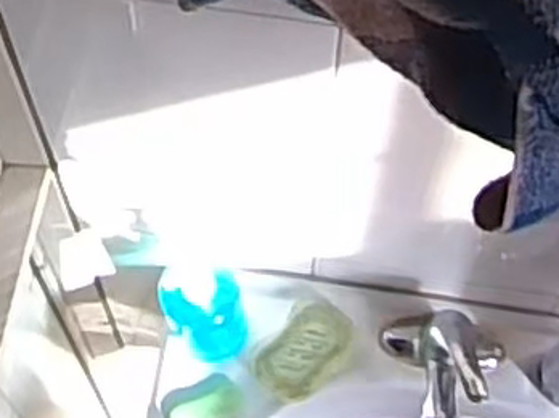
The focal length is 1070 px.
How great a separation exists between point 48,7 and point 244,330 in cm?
36.8

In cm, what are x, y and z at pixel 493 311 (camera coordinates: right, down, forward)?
(22.9, 10.9, 113.9)

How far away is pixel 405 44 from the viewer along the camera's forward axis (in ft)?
1.640

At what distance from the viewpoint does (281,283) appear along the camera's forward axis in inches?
43.10

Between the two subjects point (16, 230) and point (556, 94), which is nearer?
point (556, 94)

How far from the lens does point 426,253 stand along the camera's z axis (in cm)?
106.0

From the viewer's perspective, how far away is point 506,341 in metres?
1.122

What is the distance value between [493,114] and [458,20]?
0.248ft

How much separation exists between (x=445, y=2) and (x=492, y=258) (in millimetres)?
699

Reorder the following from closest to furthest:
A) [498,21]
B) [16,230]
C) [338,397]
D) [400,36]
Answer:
[498,21] < [400,36] < [16,230] < [338,397]

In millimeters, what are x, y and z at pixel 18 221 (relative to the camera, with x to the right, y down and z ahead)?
(-227, 11, 926)

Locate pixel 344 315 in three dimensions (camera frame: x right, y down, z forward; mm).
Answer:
(66, 109, 1082)

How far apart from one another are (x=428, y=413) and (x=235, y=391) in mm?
191

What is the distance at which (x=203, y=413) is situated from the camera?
41.54 inches

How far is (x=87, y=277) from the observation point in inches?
46.82

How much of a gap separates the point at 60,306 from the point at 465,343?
0.473 meters

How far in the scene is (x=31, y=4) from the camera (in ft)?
3.200

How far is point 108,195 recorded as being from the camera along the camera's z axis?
1.022 metres

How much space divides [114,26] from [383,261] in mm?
349

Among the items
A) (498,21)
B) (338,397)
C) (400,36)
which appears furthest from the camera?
(338,397)

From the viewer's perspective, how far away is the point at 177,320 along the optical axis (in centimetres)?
101.3

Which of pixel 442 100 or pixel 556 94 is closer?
pixel 556 94

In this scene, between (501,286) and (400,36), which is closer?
(400,36)
